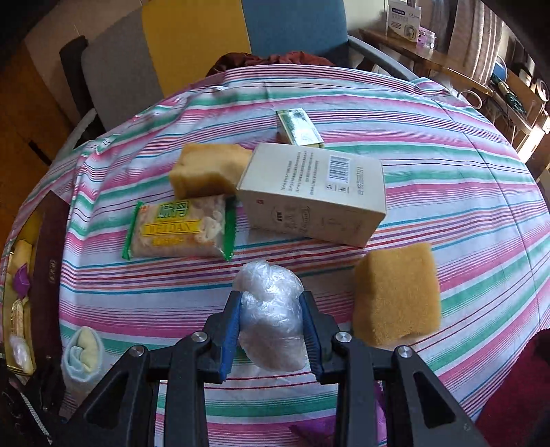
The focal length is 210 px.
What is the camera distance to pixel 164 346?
0.14 m

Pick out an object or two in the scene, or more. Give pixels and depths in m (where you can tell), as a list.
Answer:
- striped tablecloth (447, 144)
- sponge (397, 296): 0.106 m

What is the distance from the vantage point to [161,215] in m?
0.17

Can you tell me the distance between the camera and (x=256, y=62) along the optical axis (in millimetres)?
383

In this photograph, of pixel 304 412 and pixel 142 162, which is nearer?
pixel 304 412

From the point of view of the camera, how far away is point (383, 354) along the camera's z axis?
0.07 m

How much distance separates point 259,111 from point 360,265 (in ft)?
0.78

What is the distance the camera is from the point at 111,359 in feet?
0.43

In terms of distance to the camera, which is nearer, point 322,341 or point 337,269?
point 322,341

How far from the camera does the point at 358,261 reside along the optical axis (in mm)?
155

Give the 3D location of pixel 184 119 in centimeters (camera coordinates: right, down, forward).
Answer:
(-11.9, -16.7, 24.2)

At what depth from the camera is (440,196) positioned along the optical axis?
0.17 m

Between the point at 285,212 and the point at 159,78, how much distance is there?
34.31 inches

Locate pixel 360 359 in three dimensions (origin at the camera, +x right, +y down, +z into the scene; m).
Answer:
(0.032, 0.042, 0.061)

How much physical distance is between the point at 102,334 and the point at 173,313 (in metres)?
0.09

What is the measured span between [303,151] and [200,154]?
0.319 ft

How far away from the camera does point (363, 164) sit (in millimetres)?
133

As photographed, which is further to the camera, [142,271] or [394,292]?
[142,271]
